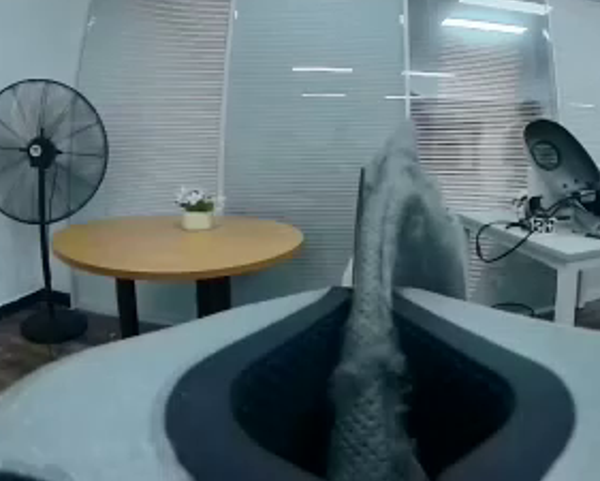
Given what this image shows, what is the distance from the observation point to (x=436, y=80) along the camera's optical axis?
165.8cm

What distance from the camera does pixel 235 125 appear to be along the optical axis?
5.927 feet

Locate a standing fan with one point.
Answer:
(41, 152)

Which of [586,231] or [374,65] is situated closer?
[586,231]

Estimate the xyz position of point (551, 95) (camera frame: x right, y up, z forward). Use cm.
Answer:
(171.5, 88.9, 162.0)

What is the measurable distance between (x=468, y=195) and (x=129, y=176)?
210.1cm

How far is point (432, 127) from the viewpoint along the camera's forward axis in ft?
5.667

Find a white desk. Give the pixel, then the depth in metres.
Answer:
(594, 246), 0.878 metres

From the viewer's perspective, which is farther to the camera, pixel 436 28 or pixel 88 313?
pixel 88 313

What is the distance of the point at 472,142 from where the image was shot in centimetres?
173.4

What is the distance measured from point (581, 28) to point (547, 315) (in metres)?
2.158

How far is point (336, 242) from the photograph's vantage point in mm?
1931

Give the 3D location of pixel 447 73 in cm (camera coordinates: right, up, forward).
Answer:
(89.7, 98.7, 164.3)

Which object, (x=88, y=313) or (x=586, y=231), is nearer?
(x=586, y=231)

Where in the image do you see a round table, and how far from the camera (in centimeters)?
(182, 240), 123.9 centimeters

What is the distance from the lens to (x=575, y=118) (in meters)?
1.642

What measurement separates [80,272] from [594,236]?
9.315 feet

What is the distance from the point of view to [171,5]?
1662 mm

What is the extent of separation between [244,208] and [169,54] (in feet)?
3.472

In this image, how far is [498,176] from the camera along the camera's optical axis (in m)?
1.772
